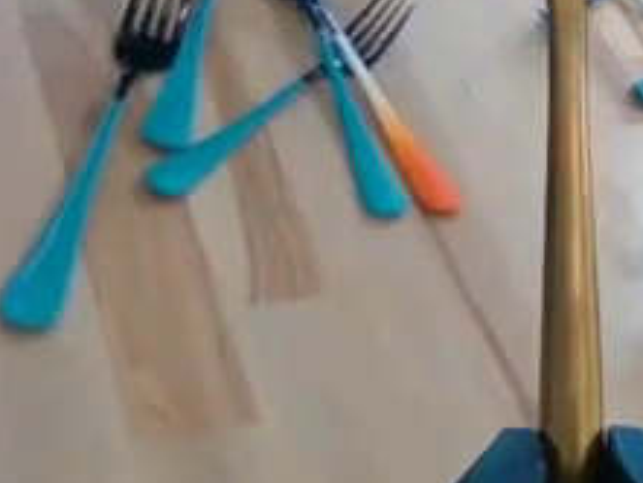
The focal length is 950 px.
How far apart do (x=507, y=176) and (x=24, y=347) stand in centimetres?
22.5

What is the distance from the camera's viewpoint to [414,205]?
16.49 inches

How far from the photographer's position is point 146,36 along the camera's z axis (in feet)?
1.456

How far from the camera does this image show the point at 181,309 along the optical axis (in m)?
0.359

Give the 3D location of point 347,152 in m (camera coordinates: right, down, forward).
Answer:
(0.013, -0.039, 0.430)

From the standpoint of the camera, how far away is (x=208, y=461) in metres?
0.321

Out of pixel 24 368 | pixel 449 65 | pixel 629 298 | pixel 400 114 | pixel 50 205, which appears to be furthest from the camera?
pixel 449 65

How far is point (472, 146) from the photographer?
452 millimetres

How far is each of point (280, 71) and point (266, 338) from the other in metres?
0.149

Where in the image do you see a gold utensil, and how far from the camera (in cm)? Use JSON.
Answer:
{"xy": [565, 146], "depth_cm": 11.1}

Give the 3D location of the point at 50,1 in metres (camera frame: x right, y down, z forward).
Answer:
(-0.114, -0.103, 0.450)

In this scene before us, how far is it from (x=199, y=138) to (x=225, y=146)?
1.2cm

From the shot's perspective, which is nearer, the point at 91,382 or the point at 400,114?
the point at 91,382

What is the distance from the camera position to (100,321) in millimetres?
349

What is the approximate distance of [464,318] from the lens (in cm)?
38.3

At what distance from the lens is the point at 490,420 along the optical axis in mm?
353

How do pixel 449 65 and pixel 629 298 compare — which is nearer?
pixel 629 298

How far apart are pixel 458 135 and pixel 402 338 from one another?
0.128m
